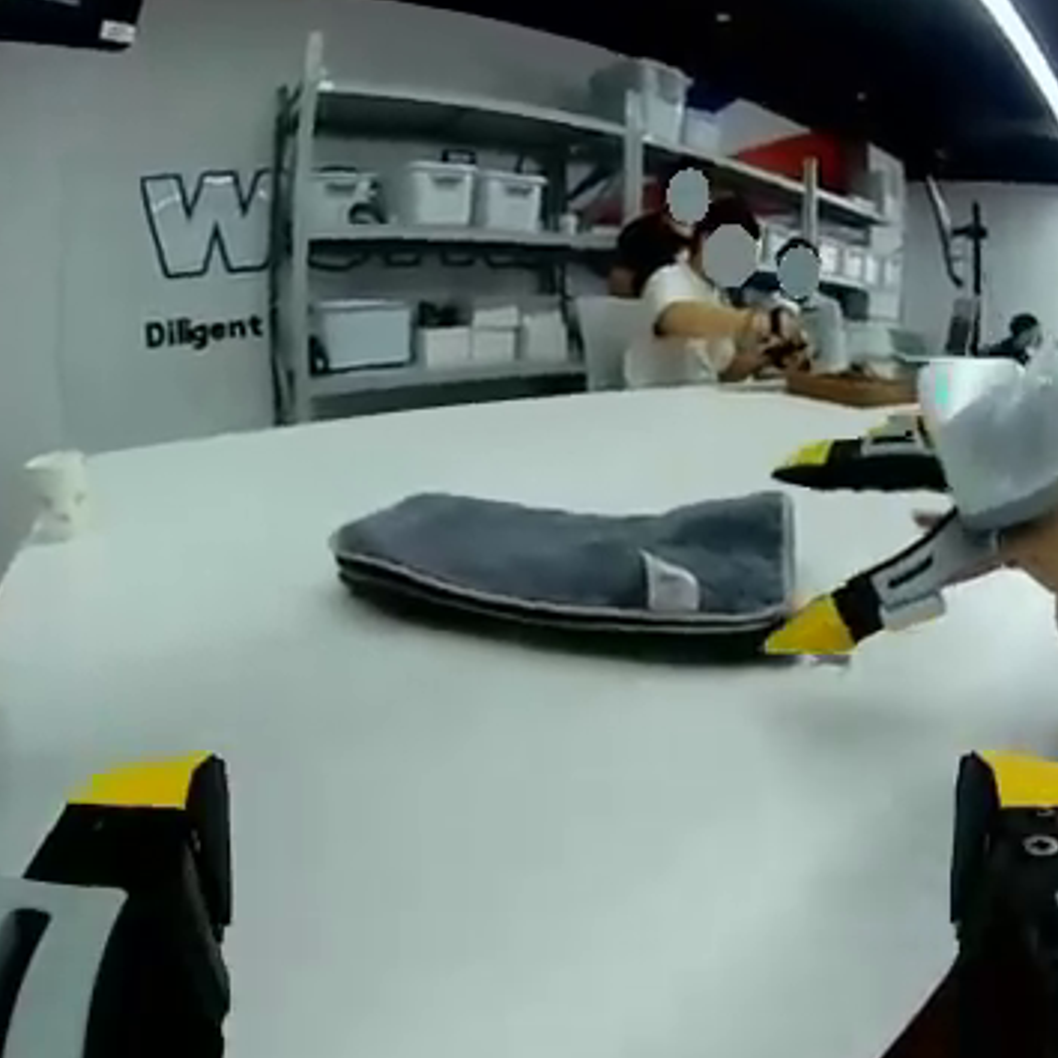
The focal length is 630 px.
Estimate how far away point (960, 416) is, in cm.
23.8
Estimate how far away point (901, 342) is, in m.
4.179
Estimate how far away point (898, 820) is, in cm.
23.2
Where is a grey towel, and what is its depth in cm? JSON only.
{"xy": [700, 569], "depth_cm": 40.2}
